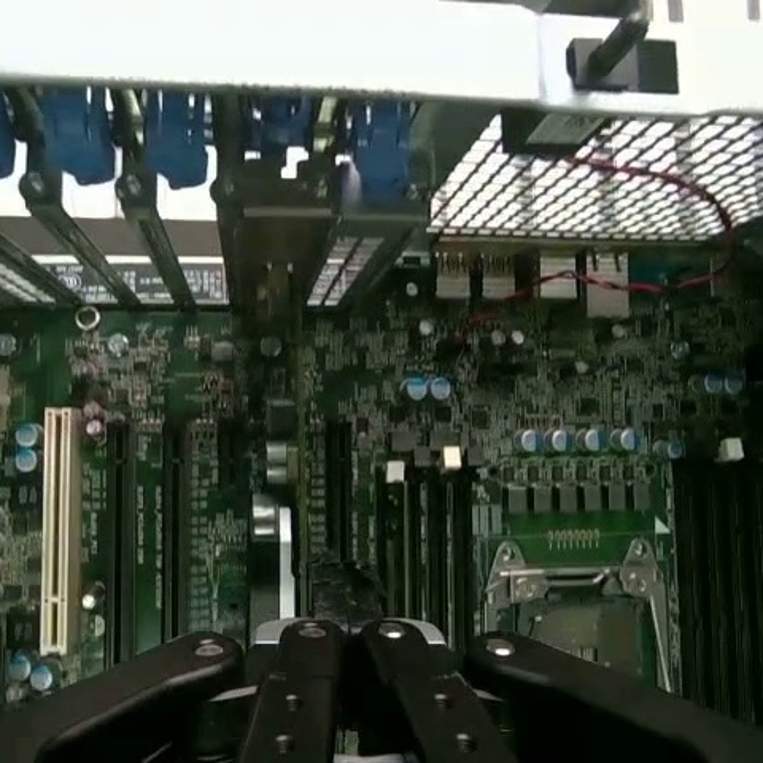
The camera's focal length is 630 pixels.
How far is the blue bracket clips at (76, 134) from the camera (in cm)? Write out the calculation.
Physical size: about 1.2 cm
Opposite edges: (47, 140), (111, 129)
Size in pixels = sqrt((111 - 47)^2 + (140 - 129)^2) = 65 px
Distance = focal length * physical size / size in pixels = 630 * 1.2 / 65 = 11.6 cm
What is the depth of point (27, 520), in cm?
22.8
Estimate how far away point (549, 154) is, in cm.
12.7
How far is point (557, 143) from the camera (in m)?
0.12
